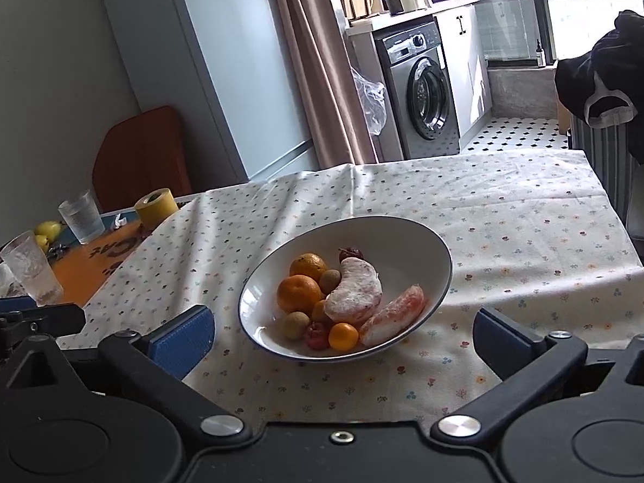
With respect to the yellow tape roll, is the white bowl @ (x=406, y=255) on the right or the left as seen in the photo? Right
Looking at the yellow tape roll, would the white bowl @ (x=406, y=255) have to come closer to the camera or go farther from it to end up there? Farther
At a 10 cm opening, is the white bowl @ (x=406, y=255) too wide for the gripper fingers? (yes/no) Yes
